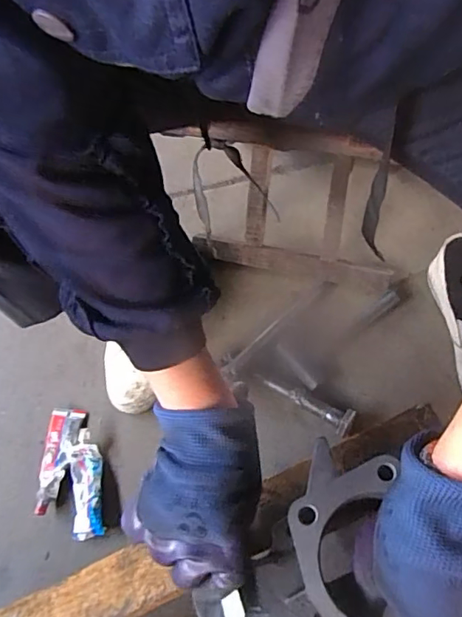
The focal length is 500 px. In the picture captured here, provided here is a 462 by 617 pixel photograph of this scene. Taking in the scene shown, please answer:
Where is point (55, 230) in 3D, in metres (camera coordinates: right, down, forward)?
(-0.103, -0.047, 0.325)

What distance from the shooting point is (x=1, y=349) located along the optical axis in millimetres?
725

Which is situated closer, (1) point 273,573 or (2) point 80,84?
(2) point 80,84

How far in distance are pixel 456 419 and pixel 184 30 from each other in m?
0.221

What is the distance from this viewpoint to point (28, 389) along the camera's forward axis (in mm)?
694

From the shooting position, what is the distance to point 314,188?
0.749 meters

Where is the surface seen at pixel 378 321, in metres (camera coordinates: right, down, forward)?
(0.202, 0.018, 0.647)

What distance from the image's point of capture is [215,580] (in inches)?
14.05

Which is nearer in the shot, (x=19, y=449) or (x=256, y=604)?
(x=256, y=604)

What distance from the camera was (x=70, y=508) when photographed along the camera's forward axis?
0.607m

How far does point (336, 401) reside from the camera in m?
0.599

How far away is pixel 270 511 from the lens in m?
0.431

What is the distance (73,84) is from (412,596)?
0.312 m

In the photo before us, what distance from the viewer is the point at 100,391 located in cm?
66.4

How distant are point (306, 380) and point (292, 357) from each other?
0.124 ft

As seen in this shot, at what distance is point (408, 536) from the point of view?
0.252 meters

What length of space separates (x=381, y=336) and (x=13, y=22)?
0.528 m

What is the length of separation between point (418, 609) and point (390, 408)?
354 millimetres

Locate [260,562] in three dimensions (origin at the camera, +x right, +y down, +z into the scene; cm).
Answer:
(2.8, 20.3, 39.5)

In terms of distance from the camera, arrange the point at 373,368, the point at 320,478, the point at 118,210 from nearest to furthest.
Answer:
the point at 118,210, the point at 320,478, the point at 373,368

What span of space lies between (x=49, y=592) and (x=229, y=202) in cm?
56.9

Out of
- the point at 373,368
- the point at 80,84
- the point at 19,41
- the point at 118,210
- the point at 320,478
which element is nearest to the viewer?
the point at 19,41

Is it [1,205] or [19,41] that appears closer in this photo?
[19,41]
